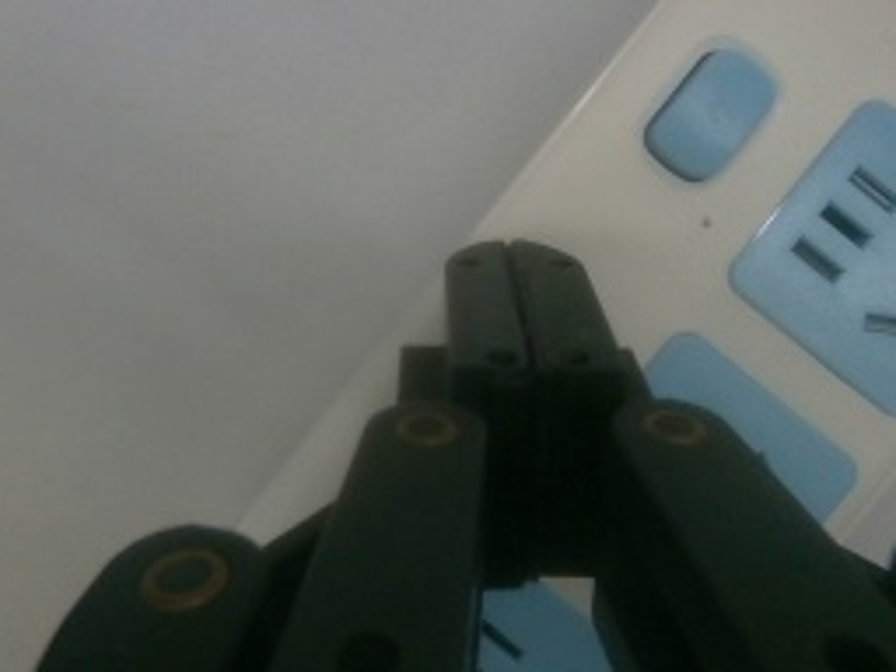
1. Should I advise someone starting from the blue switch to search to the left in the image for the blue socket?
No
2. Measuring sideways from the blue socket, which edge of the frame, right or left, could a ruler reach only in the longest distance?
Left
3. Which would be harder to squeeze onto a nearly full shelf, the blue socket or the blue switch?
The blue socket
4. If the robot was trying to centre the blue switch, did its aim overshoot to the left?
Yes
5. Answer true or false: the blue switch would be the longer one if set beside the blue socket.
False
